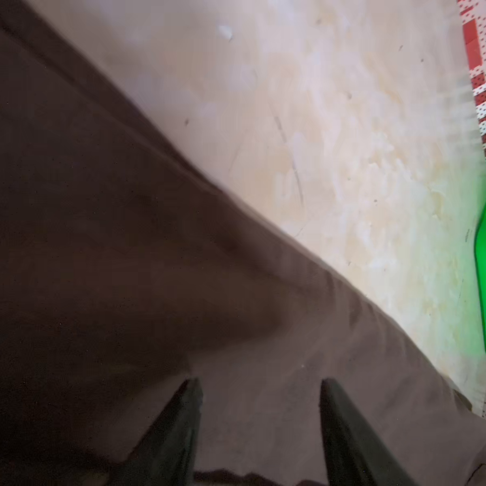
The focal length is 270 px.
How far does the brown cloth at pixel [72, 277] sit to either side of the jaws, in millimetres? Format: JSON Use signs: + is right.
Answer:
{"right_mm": -58}
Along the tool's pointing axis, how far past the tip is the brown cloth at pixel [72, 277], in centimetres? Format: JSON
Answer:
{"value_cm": 0.8}
